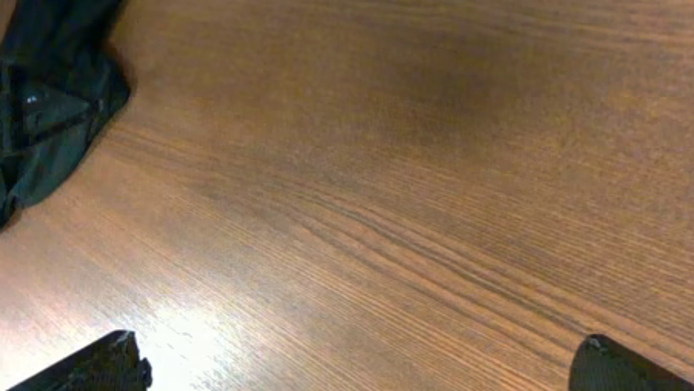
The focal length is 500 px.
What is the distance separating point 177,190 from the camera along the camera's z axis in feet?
1.423

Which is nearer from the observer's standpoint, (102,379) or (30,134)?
(102,379)

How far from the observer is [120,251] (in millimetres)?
454

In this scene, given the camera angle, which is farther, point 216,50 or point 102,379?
point 216,50

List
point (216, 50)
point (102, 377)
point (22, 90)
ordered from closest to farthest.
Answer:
1. point (102, 377)
2. point (22, 90)
3. point (216, 50)

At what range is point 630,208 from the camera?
0.254m

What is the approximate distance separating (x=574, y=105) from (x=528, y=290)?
107 mm

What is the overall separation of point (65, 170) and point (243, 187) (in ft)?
0.811

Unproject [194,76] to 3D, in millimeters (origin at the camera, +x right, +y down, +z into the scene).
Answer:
(-140, -110, 459)

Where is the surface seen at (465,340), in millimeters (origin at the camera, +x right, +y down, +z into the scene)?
(67, 81, 282)

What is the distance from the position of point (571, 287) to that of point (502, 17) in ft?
0.562

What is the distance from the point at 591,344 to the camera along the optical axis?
8.9 centimetres

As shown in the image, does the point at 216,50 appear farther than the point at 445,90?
Yes

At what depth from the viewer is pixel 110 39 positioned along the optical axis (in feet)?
1.800

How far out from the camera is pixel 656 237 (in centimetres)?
24.5

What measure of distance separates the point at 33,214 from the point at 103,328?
0.189 m

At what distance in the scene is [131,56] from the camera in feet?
1.698

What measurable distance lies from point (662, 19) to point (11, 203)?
629mm

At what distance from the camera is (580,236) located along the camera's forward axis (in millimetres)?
263

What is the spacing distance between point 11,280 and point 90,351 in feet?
1.819

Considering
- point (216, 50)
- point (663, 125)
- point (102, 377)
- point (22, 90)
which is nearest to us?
point (102, 377)

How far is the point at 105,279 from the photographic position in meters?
0.456

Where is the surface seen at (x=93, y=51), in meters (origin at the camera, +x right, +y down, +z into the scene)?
(-0.274, -0.156, 0.537)
